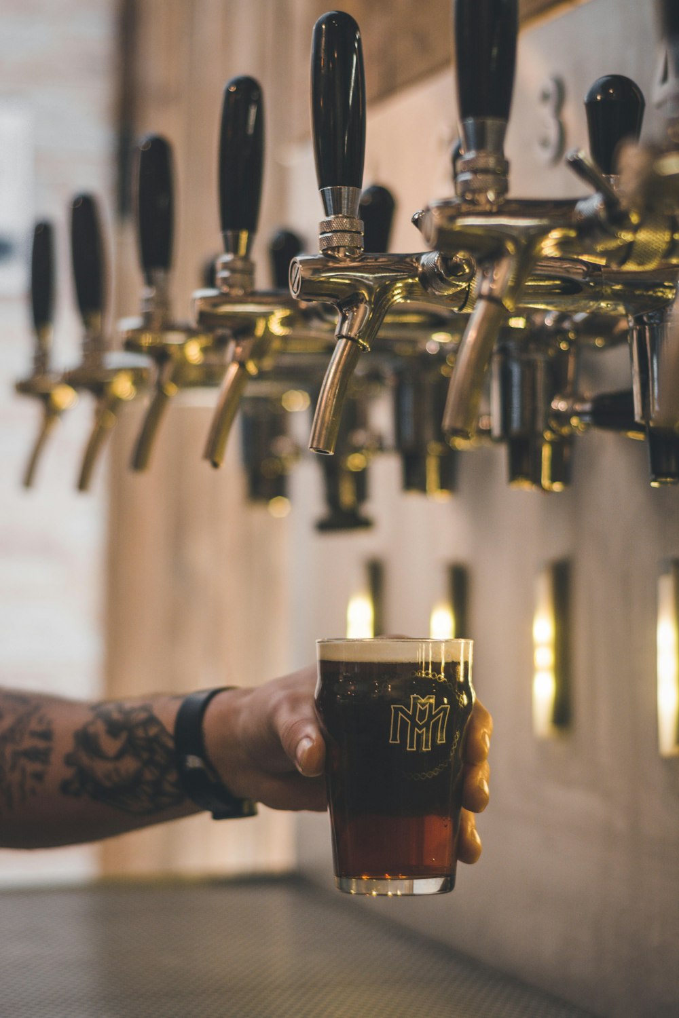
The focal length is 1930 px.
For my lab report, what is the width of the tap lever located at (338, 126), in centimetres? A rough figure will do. 2
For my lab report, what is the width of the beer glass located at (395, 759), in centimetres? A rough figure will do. 6
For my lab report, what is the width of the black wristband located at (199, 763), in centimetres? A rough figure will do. 2
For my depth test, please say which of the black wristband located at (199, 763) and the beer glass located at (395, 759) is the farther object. black wristband
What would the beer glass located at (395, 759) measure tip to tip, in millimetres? 120
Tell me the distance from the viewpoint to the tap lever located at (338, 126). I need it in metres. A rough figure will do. 0.89
